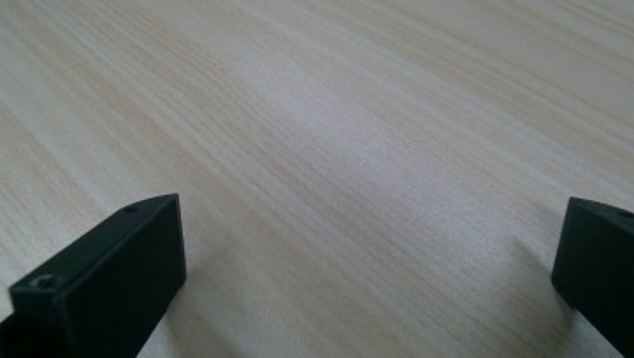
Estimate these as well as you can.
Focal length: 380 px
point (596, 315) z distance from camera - 6.9 centimetres
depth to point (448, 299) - 8.8 centimetres
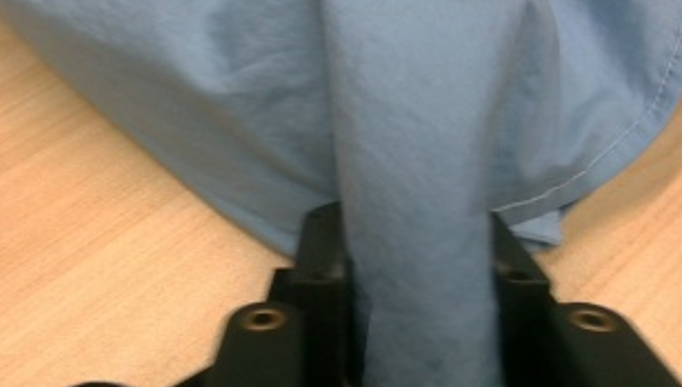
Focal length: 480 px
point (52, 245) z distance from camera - 11.8 centimetres
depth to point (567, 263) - 11.0 centimetres
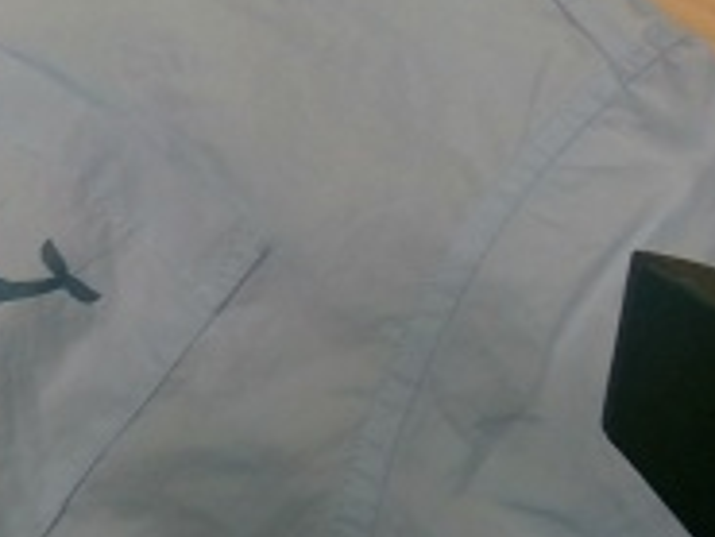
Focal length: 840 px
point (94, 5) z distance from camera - 18.0 centimetres
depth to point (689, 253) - 18.3 centimetres
